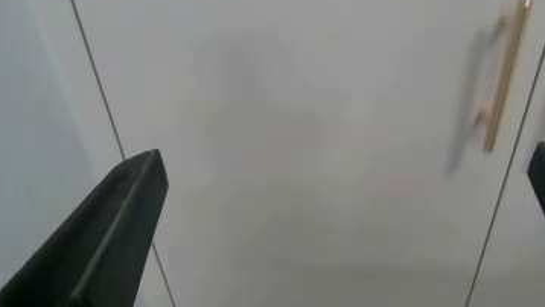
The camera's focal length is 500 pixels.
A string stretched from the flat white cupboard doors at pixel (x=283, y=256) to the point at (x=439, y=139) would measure 235 millimetres.
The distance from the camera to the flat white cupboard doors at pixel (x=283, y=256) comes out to 589 millimetres.
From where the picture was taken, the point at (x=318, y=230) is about 559 millimetres away.
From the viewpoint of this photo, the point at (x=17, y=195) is 399 millimetres away.
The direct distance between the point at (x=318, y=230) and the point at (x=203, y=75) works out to 227 millimetres.
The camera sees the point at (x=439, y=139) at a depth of 474 millimetres.
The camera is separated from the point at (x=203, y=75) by 440 millimetres.
